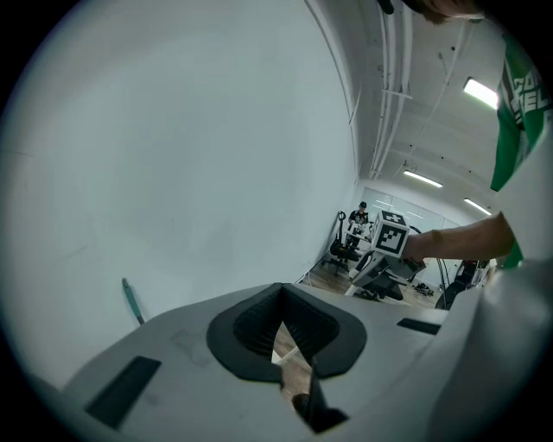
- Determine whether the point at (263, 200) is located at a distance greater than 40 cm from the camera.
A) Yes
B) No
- A
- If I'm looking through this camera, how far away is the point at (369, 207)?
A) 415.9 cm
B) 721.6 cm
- A
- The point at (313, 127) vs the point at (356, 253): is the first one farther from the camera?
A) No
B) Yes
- A
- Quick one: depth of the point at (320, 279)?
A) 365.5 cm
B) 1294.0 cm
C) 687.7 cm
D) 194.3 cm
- D
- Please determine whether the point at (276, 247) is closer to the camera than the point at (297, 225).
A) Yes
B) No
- A
